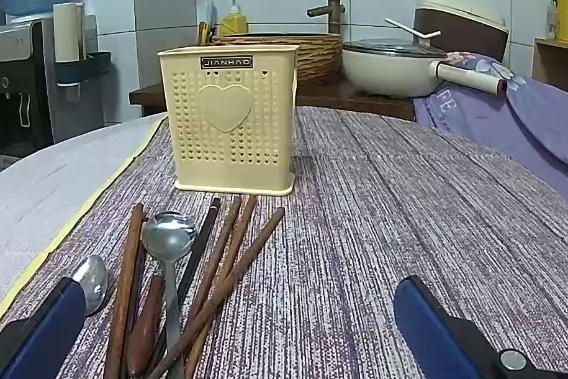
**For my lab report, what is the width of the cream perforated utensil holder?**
Probably around 13 cm.

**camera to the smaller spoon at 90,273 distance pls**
I'd estimate 26 cm.

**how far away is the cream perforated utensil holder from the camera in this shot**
Its depth is about 38 cm.

